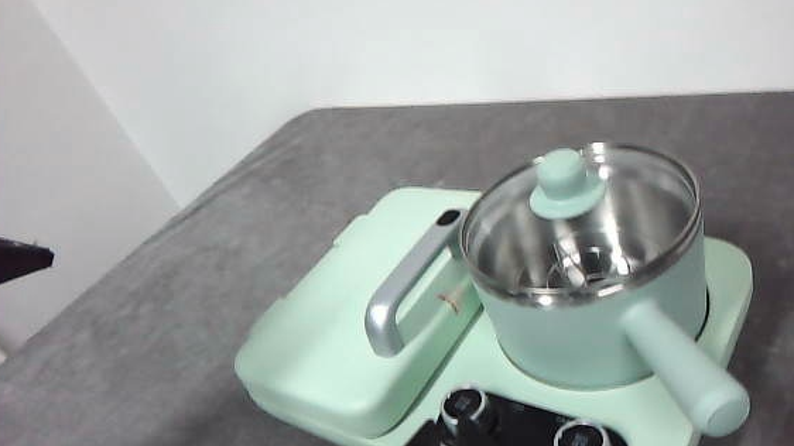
Give me the side offset to the steamer at (589, 291), measured from the fingertips. A rough figure will do.

Right: 0.08 m.

What is the depth gap between the gripper fingertips and the steamer at (589, 291), along the approach direction only? A rough figure will do.

0.24 m.

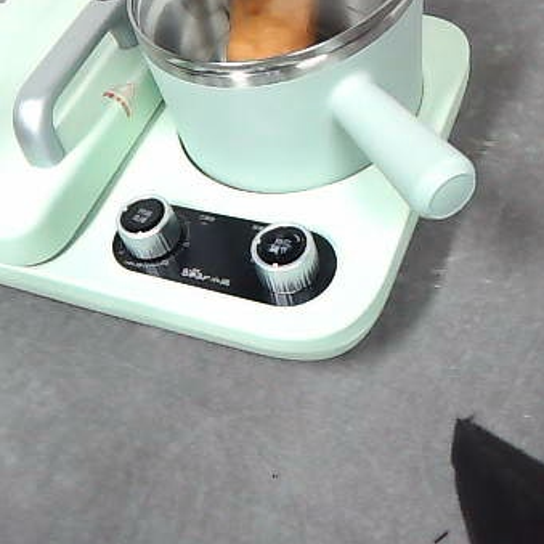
Give me the side offset to the orange-brown oblong potato at (270, 8), measured from the fingertips. A rough figure will do.

Right: 0.03 m.

What is the depth gap between the gripper fingertips and the orange-brown oblong potato at (270, 8), along the approach direction only? A rough figure will do.

0.30 m.

